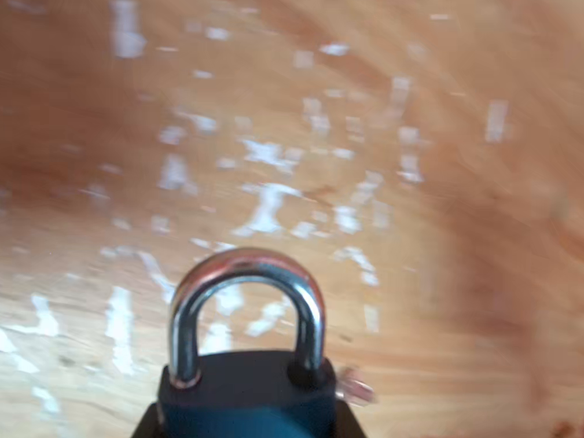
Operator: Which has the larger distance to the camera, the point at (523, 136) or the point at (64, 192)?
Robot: The point at (523, 136)
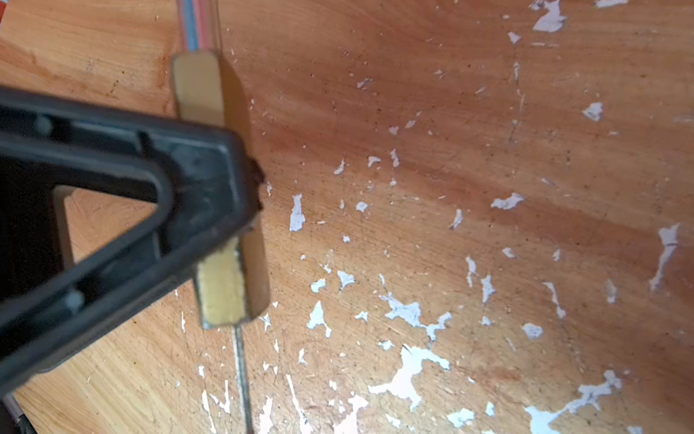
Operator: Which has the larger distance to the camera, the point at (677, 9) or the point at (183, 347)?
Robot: The point at (183, 347)
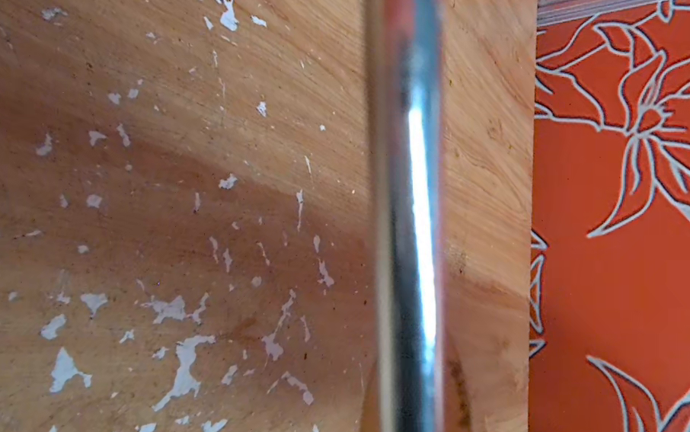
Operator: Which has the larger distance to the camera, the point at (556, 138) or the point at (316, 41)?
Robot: The point at (556, 138)
